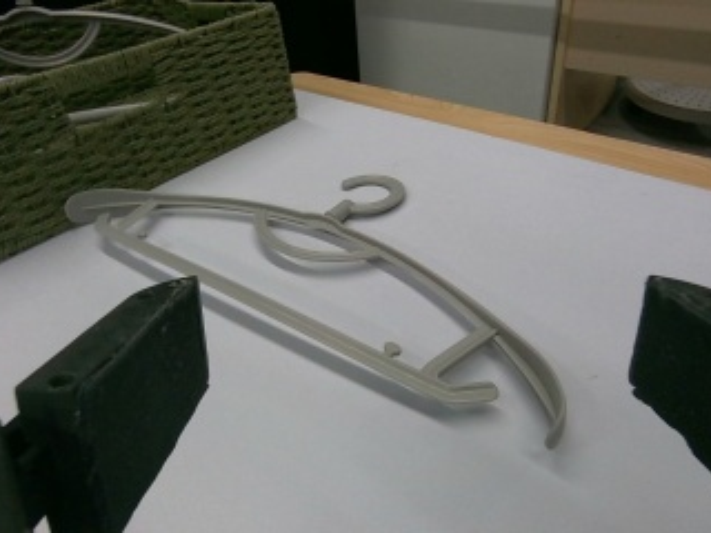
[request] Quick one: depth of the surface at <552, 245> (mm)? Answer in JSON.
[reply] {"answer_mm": 337}
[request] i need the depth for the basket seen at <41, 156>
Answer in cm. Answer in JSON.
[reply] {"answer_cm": 39.2}
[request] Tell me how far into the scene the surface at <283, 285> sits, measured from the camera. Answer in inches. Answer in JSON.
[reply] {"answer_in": 13.3}
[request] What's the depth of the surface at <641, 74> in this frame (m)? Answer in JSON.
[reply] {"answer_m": 1.248}
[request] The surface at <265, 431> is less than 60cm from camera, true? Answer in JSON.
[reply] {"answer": true}
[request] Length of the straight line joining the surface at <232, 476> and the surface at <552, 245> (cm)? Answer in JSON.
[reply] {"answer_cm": 25.2}
